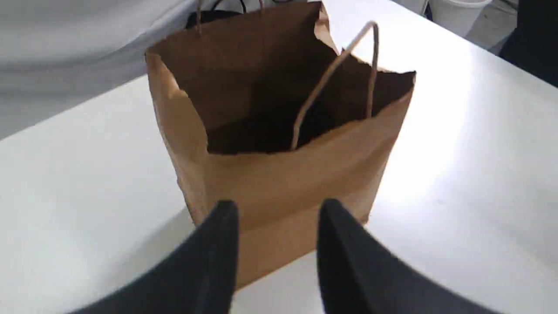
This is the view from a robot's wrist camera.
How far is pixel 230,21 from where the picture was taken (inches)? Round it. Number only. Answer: 16
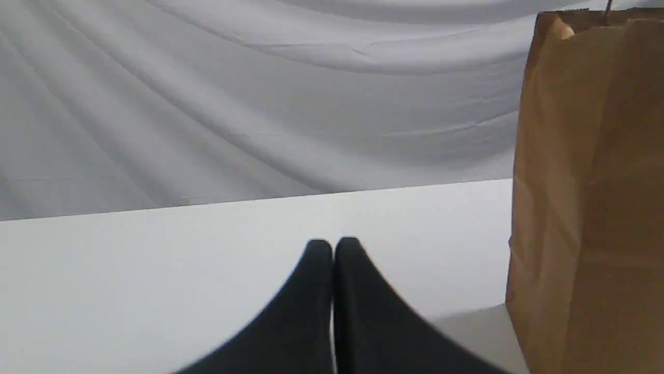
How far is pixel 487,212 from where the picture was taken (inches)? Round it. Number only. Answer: 25
